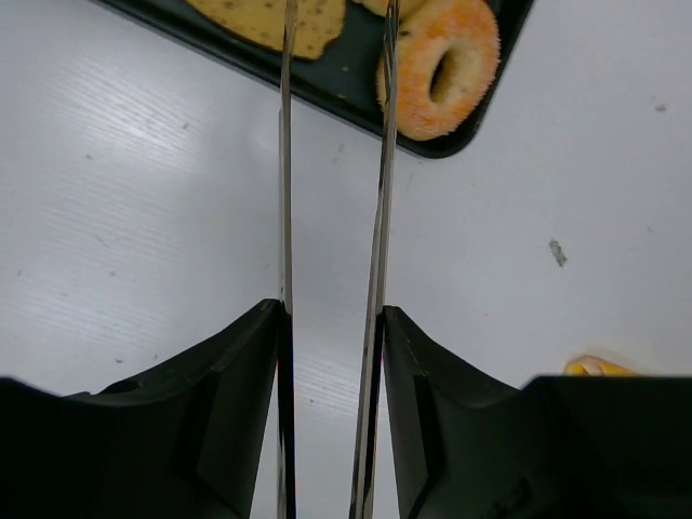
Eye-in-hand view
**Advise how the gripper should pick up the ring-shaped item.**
Grip it gently so that it isn't squashed.

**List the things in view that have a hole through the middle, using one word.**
Bagel

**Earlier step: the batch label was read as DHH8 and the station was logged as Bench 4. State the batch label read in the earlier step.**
DHH8

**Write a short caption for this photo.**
Gripper reaching towards baked goods

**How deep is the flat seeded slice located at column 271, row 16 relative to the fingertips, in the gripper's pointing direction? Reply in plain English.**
Something like 0.207 metres.

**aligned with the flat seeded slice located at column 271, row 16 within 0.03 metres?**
no

